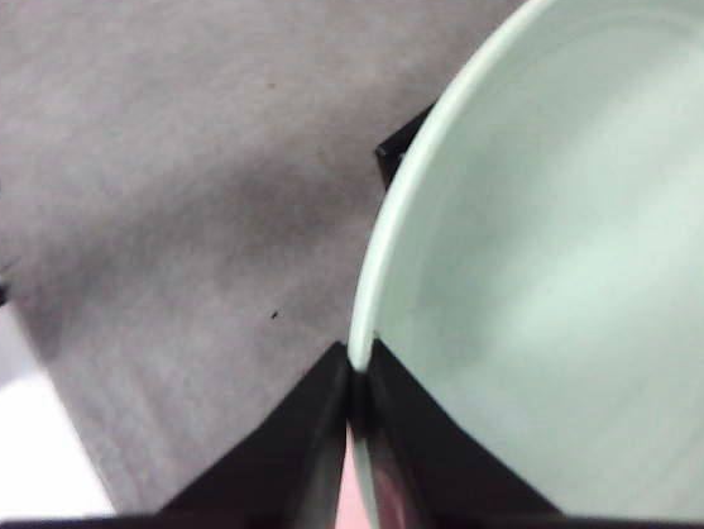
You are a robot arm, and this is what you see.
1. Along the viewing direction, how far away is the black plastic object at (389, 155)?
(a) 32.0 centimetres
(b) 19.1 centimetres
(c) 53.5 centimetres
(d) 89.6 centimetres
(a)
